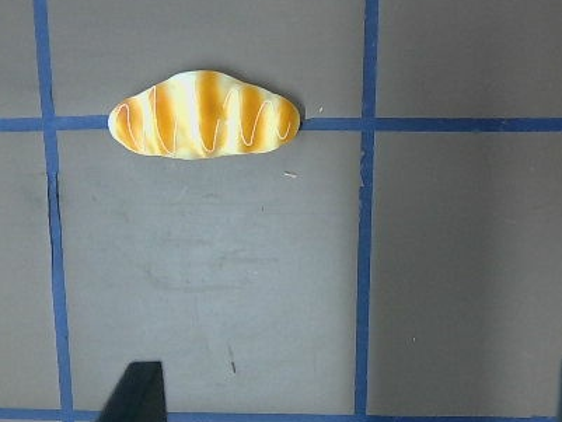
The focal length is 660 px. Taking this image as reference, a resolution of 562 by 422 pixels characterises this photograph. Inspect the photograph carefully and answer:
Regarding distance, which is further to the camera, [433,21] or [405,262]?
[405,262]

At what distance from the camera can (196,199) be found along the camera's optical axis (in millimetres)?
503

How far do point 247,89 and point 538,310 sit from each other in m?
0.28

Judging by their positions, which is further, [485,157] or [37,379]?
[37,379]

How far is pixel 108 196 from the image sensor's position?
1.667ft

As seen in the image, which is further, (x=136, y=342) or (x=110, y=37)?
(x=136, y=342)

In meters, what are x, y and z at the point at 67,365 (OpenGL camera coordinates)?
(-0.172, -0.125, -0.539)

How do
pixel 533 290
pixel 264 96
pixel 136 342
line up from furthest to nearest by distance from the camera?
pixel 136 342 > pixel 533 290 > pixel 264 96

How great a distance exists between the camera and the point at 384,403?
0.52 meters

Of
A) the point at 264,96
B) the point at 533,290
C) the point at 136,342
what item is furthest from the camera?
the point at 136,342

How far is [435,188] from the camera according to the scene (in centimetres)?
48.6

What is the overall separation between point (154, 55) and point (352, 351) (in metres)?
0.27

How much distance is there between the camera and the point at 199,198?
19.78 inches

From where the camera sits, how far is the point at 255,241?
0.51 metres

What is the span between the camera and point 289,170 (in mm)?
492

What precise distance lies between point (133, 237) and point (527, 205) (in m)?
0.30

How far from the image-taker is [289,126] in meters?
0.46

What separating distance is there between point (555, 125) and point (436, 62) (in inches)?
3.90

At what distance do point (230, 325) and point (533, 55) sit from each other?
0.30 metres

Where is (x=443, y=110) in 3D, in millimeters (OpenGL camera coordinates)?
(119, 74, -474)

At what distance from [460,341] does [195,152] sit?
0.821 ft

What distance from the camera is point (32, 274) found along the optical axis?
1.724ft

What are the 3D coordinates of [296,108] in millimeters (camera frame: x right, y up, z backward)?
(11, 74, -475)
